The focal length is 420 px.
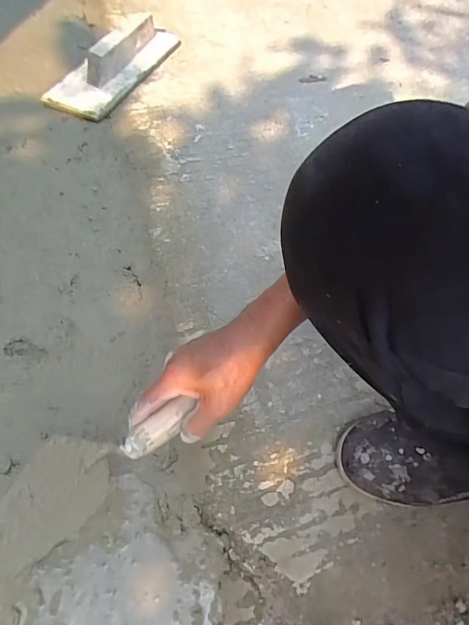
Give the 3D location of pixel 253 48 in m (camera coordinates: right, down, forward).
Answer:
(0.044, -0.596, 0.959)

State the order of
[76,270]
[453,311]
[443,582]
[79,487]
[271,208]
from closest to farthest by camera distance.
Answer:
[453,311] < [79,487] < [443,582] < [76,270] < [271,208]

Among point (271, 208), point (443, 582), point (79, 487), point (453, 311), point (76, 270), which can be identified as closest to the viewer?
point (453, 311)

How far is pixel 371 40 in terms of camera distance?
1.044 m

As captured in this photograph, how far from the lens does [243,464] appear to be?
1.661 feet

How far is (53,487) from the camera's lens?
39.5 cm

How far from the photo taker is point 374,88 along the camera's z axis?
936 millimetres

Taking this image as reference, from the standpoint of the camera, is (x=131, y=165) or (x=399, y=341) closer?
(x=399, y=341)

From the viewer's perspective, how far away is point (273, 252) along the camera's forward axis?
0.671 metres

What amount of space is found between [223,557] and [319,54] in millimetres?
1019

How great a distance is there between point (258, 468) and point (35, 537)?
0.792ft

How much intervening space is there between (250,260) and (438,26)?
0.962 meters

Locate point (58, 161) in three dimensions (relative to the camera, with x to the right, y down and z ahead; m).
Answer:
(-0.311, -0.266, 0.749)

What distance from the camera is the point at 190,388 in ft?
1.268

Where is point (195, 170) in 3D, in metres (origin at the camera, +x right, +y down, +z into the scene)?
(-0.068, -0.251, 0.748)

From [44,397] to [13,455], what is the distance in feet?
0.247

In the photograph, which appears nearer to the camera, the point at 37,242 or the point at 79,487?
the point at 79,487

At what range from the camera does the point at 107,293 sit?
625mm

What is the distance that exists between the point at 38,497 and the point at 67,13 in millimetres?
1062

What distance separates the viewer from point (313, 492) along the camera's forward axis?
0.494 m

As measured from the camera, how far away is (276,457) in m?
0.512

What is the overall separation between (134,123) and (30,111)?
20.5 cm

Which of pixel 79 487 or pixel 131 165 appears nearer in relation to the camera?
pixel 79 487
